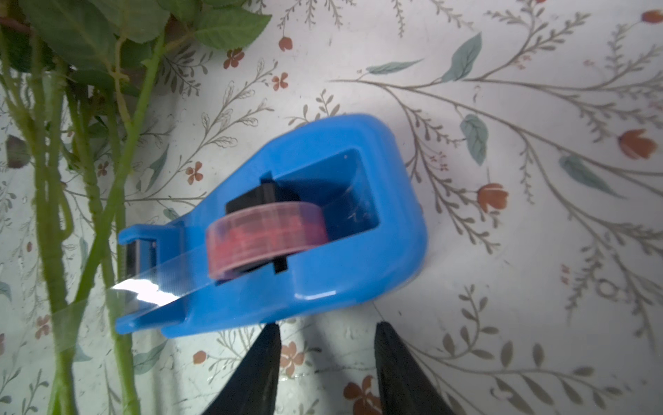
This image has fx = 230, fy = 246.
[request] From this vantage point, how far off is pixel 585,69 in cm? No need to be exact. Leave out the unit.
[reply] 10
[request] what is distance between pixel 585,69 and pixel 116,129
In cm, please. No need to be exact. Leave out the unit.
[reply] 26
[request] Which has the larger distance to the camera, pixel 173,114 or pixel 222,211?
[reply] pixel 173,114
[request] Please give distance of pixel 550,132 from pixel 409,27. In cm, please. No need to be exact. Leave out the unit.
[reply] 9
[request] Report the depth value at pixel 238,151. In cm, please. No need to be exact. Leave out the unit.
[reply] 14
[request] Is pixel 409,27 more than 7 centimetres from where the picture was taken? True or false?
[reply] true
